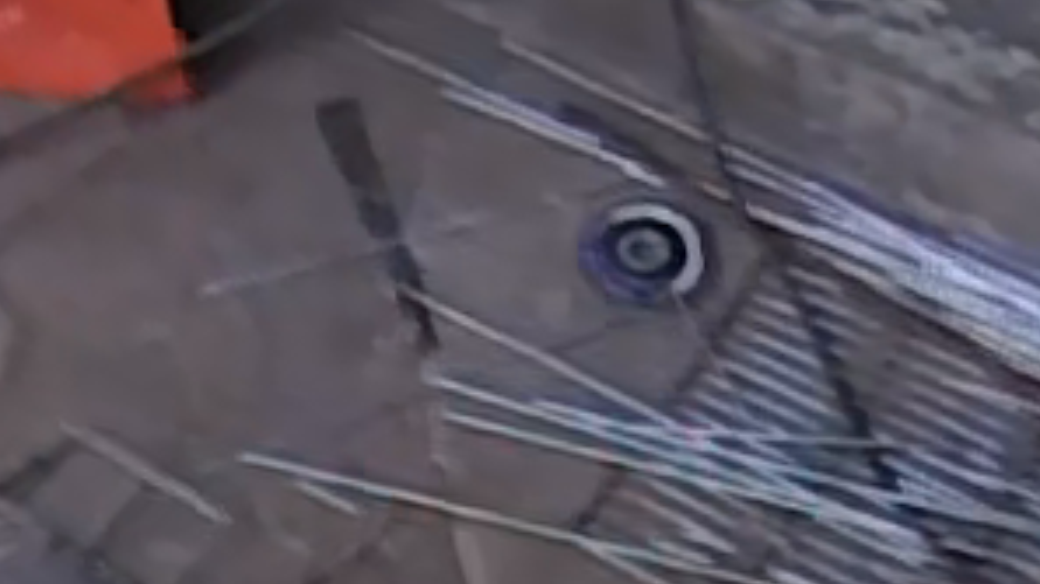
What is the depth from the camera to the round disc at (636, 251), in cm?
115.8
